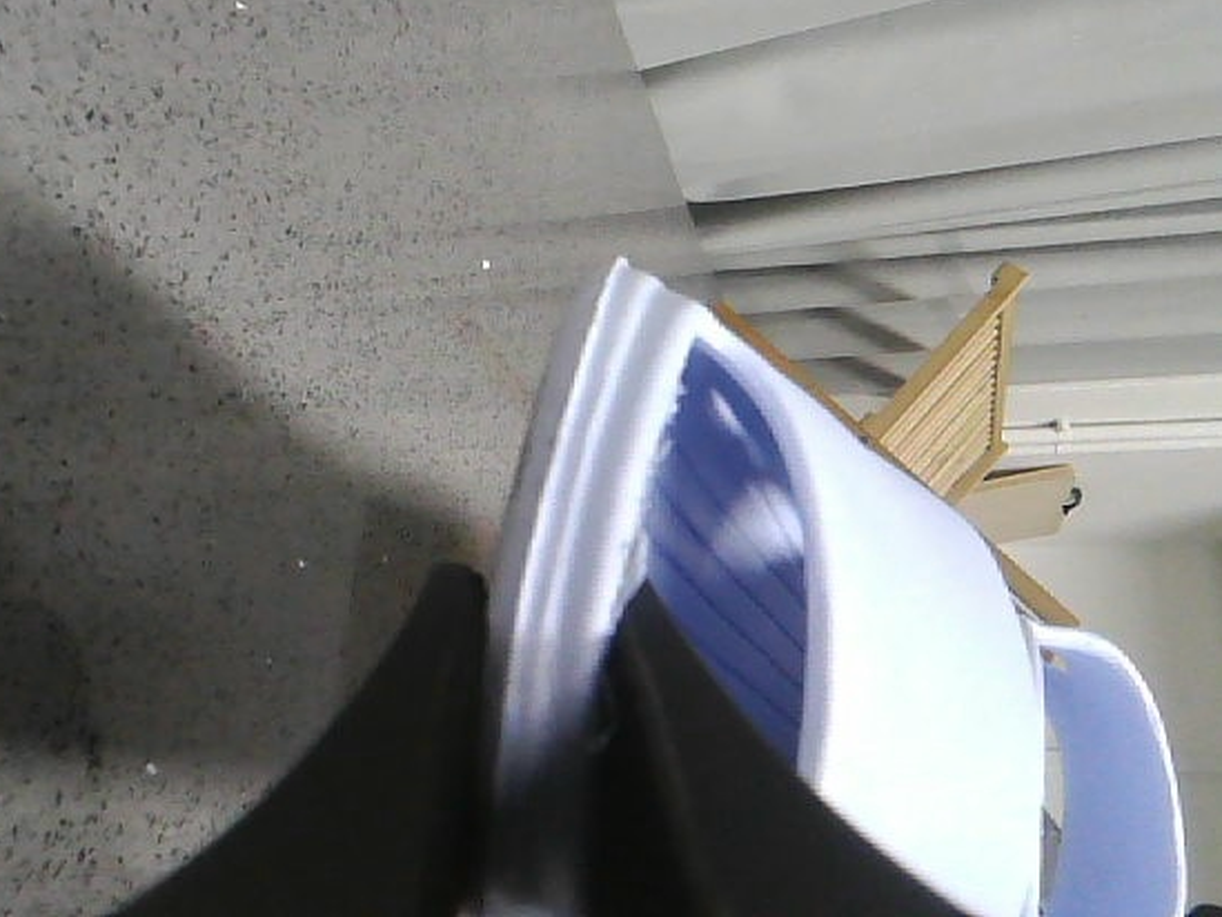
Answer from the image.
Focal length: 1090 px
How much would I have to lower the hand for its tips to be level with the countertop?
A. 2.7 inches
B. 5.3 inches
B. 5.3 inches
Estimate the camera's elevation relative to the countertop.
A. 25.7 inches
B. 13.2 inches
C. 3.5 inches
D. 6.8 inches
D. 6.8 inches
